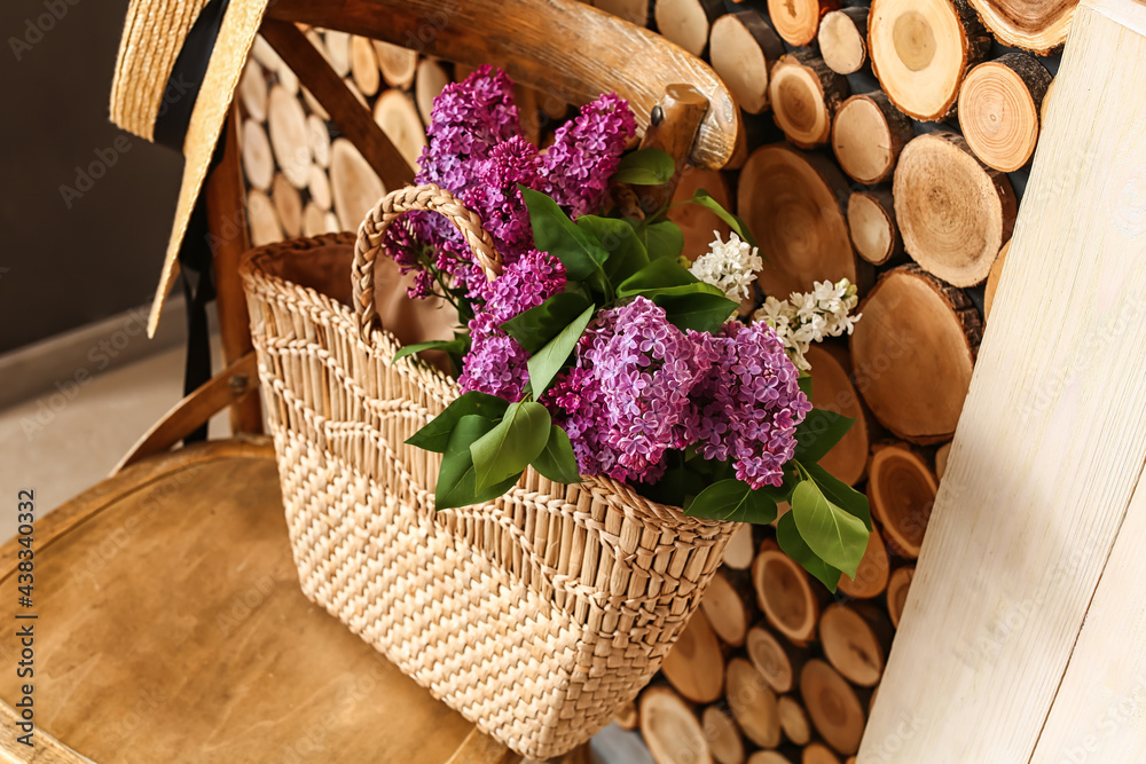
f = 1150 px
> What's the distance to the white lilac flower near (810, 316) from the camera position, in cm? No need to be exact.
82 cm
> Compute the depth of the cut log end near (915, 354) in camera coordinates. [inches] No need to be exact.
35 in
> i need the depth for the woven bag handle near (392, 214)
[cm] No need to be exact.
81 cm
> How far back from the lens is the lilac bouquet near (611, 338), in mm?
708 mm
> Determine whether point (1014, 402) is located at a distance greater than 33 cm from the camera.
Yes
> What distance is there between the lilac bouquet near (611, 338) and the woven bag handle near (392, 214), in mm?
201 mm
